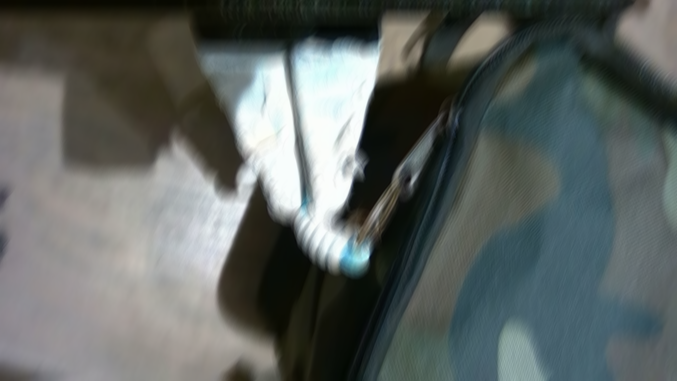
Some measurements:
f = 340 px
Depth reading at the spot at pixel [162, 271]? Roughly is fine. Maybe 231 millimeters.
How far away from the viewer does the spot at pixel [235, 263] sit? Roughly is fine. The camera is 250 millimeters from the spot at pixel [235, 263].
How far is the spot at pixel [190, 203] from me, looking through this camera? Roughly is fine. It's roughly 236 millimeters from the lens.
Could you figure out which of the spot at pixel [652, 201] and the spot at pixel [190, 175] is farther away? The spot at pixel [190, 175] is further.
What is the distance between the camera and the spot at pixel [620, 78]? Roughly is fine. Approximately 143 millimeters.
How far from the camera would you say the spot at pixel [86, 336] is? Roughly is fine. It's roughly 214 millimeters from the lens.
